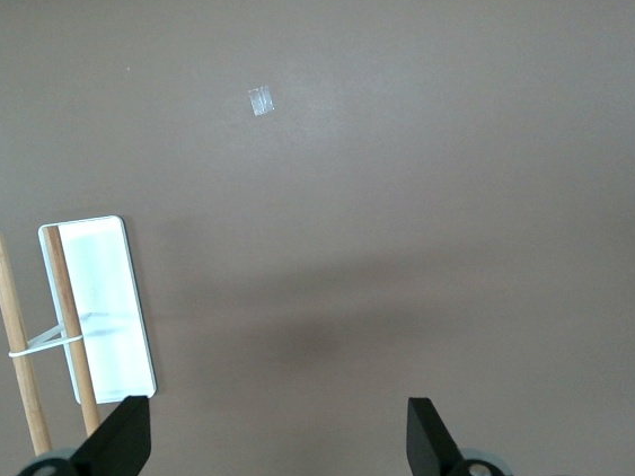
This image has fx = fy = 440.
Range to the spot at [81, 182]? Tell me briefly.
It's 533 mm away.
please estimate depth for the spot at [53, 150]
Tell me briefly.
Roughly 528 mm from the viewpoint.
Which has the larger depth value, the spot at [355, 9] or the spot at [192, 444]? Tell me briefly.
The spot at [192, 444], it's more distant.
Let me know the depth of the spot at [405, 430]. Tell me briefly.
The spot at [405, 430] sits about 571 mm away.
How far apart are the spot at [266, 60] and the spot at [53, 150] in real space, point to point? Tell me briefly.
Just about 285 mm.
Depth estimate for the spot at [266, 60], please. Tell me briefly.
Close to 511 mm.
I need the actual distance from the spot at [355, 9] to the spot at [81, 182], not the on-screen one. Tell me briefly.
389 mm or so.
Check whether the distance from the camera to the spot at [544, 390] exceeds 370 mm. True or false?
true
